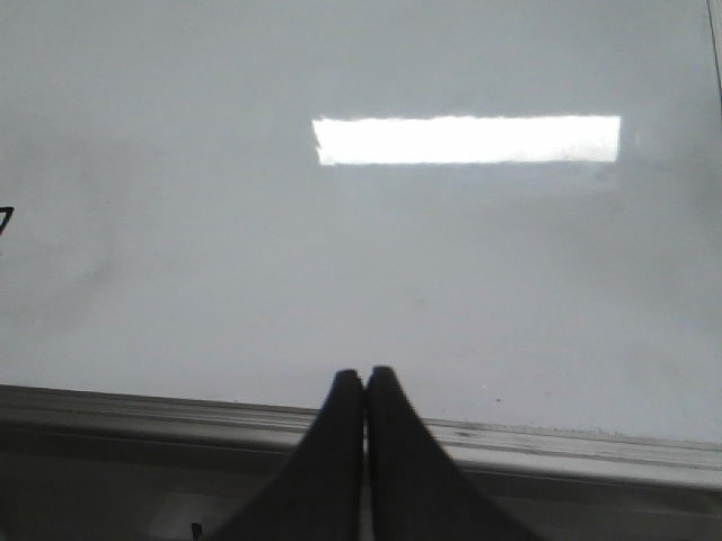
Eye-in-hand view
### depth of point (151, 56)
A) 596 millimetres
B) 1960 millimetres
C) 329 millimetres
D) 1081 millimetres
C) 329 millimetres

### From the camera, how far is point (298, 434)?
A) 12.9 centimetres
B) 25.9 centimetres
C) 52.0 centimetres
B) 25.9 centimetres

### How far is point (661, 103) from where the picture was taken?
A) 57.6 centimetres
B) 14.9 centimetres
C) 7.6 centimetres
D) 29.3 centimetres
D) 29.3 centimetres

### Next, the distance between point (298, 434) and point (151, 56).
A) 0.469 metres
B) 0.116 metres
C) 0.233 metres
C) 0.233 metres

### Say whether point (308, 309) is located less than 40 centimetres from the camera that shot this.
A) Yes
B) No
A) Yes

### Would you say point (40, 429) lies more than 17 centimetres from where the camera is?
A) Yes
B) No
A) Yes

